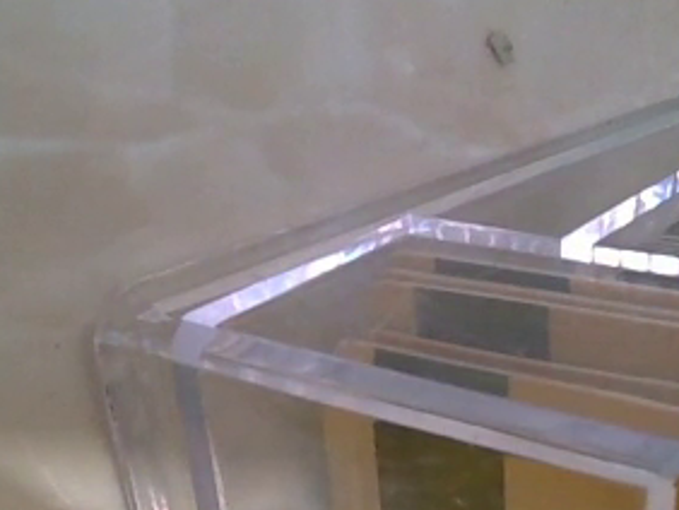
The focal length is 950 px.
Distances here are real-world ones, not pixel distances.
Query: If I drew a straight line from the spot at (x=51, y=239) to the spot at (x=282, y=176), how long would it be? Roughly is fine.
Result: ~2 cm
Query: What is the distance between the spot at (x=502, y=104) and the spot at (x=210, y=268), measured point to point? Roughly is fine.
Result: Around 4 cm.
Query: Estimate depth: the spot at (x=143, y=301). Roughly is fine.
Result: About 8 cm from the camera.
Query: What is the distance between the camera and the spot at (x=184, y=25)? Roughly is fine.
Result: Approximately 8 cm.
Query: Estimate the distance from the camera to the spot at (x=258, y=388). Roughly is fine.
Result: About 7 cm.
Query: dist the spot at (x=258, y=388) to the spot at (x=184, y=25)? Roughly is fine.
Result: Roughly 3 cm.
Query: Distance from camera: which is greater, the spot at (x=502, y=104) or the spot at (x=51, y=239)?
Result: That would be the spot at (x=502, y=104).
